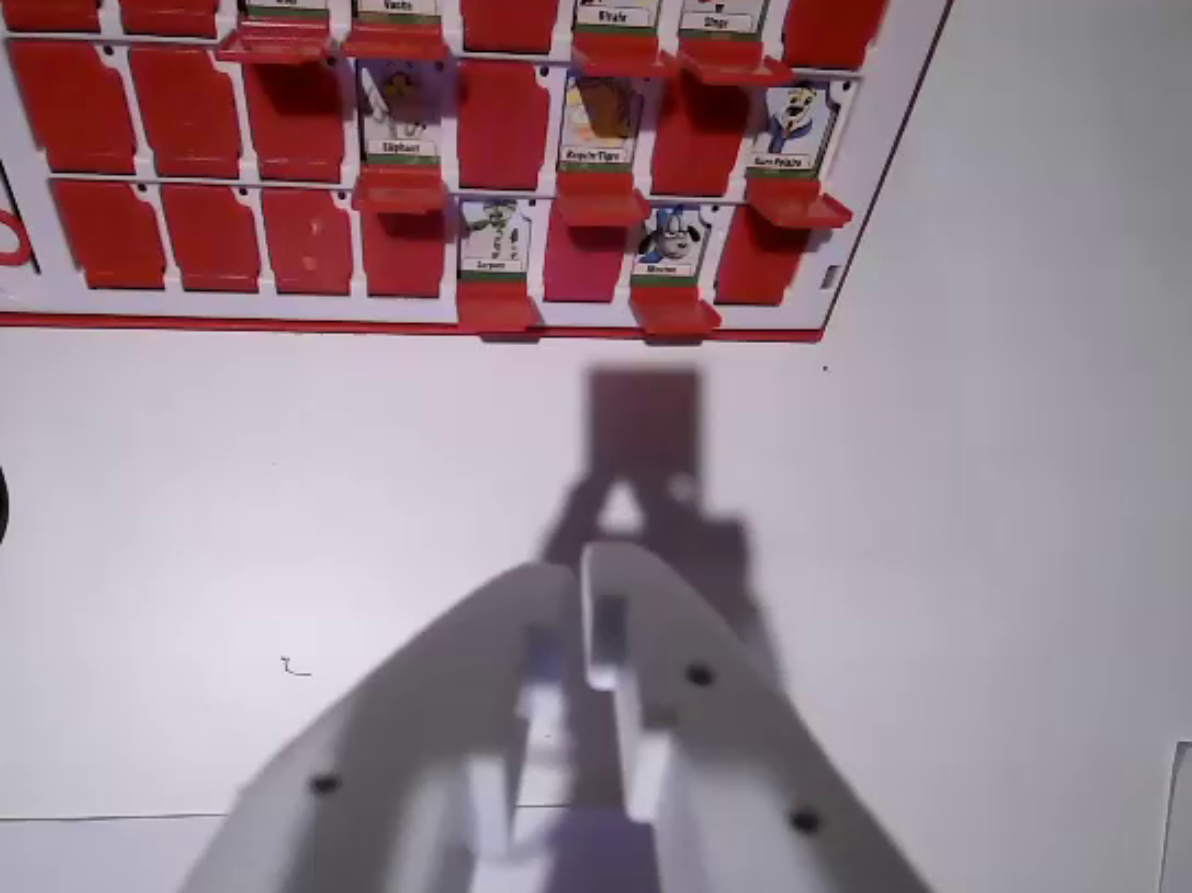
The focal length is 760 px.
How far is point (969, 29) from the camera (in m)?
0.316
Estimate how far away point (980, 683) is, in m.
0.293
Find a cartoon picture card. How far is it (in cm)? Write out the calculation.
Position in the image: (596, 130)
Endpoints: (565, 120), (637, 127)
Size in pixels = sqrt((637 - 565)^2 + (127 - 120)^2) = 72 px
Physical size ≈ 2.3 cm
Depth = focal length * physical size / size in pixels = 760 * 2.3 / 72 = 24.3 cm
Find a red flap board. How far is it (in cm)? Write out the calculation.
Position in the image: (75, 97)
Endpoints: (29, 115), (124, 95)
Size in pixels = sqrt((124 - 29)^2 + (115 - 95)^2) = 97 px
Physical size ≈ 2.9 cm
Depth = focal length * physical size / size in pixels = 760 * 2.9 / 97 = 22.7 cm
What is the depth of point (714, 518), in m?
0.290
